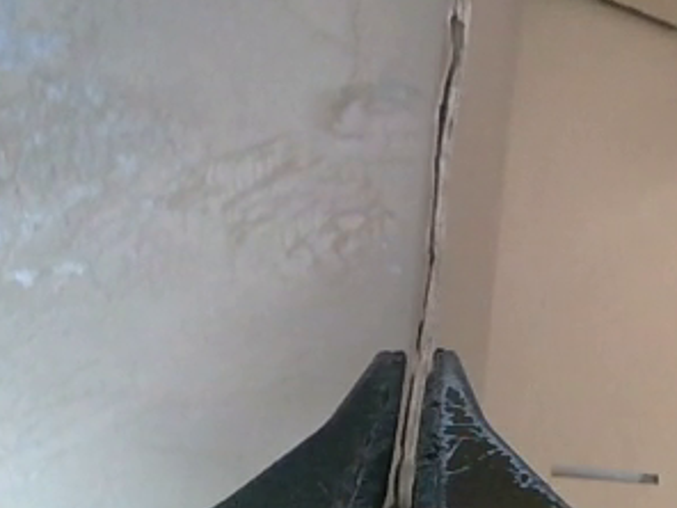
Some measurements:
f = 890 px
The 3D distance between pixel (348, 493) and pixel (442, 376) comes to 4.3cm.
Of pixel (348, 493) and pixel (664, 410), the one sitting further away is pixel (664, 410).
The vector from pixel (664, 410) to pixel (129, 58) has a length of 28.7cm.
